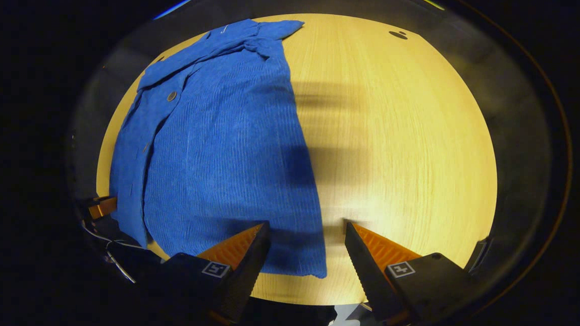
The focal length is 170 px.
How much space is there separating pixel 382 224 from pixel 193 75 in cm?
39.0

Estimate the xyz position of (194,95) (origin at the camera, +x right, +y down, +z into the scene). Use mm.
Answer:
(-151, -118, 200)

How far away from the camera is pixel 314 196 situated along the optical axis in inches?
5.86

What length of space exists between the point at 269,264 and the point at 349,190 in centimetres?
11.9

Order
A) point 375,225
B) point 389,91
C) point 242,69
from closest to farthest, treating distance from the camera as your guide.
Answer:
1. point 375,225
2. point 389,91
3. point 242,69

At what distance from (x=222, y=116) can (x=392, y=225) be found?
0.780ft

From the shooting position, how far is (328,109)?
17.3 centimetres

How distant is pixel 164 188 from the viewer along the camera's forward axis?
0.541 feet

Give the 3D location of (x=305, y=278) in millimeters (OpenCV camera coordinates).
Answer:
(13, 138, 128)

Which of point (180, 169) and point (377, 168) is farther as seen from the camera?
point (180, 169)

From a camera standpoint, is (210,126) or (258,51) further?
(258,51)

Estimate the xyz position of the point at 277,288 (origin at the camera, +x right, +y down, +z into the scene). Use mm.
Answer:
(-18, 158, 129)

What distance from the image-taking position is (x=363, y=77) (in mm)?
180

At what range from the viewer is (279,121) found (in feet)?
0.560

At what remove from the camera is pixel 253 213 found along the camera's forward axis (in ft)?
0.486

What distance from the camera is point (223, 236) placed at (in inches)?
5.68

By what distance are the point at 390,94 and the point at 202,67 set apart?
327mm

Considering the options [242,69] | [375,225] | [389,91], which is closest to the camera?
[375,225]

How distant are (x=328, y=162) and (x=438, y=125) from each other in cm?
17.4

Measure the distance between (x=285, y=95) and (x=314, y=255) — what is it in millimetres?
200

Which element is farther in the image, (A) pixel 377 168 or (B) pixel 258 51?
(B) pixel 258 51

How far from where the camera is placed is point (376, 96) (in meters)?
0.169

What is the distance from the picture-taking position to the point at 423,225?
0.400 feet
